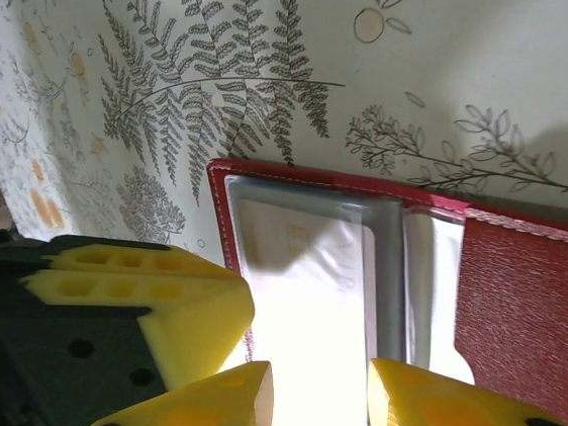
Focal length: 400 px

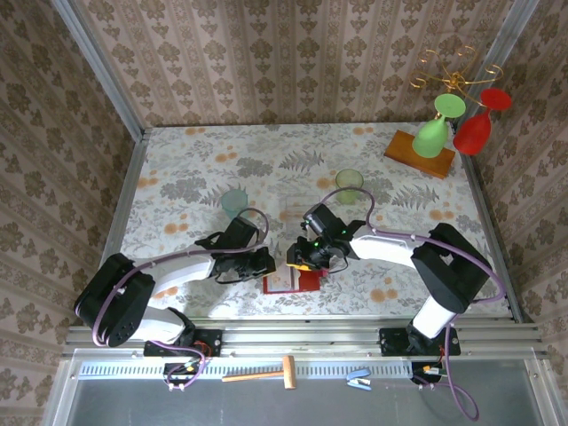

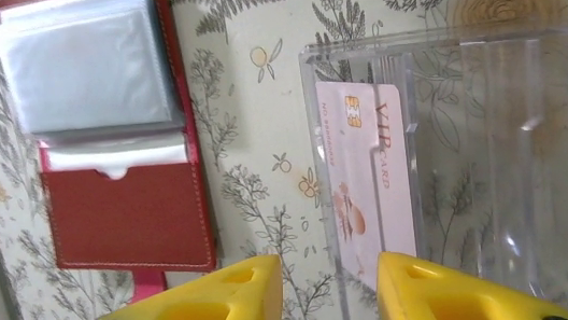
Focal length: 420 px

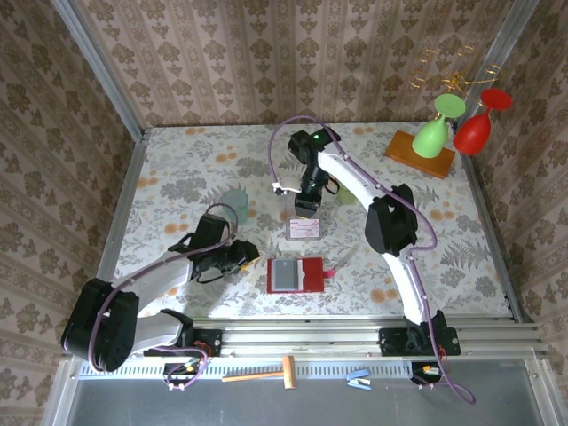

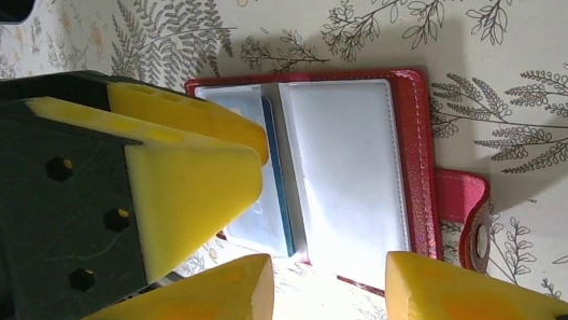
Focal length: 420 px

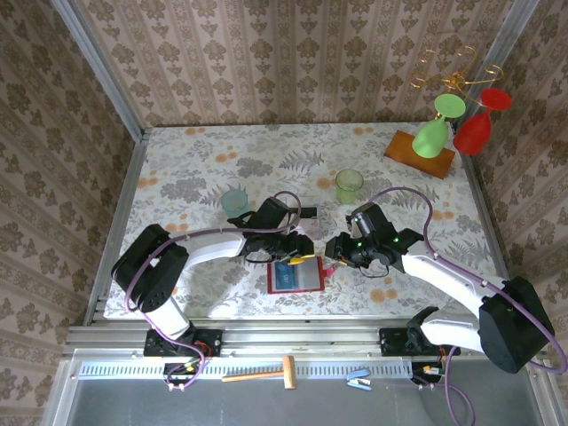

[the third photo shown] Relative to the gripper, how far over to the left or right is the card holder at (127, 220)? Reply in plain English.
I need to move sideways to line up with the card holder at (127, 220), and the move is 0.106 m left.

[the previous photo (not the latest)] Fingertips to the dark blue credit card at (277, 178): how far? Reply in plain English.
The dark blue credit card at (277, 178) sits 0.121 m from the gripper's fingertips.

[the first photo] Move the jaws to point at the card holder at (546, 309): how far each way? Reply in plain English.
Getting the TCP in line with the card holder at (546, 309) takes 0.052 m right and 0.017 m up.

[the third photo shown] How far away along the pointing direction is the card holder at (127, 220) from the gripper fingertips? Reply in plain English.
The along-axis distance from the fingertips to the card holder at (127, 220) works out to 0.109 m.

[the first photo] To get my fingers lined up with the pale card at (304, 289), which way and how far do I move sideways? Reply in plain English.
The lateral offset of the pale card at (304, 289) from the gripper fingertips is 0.005 m left.

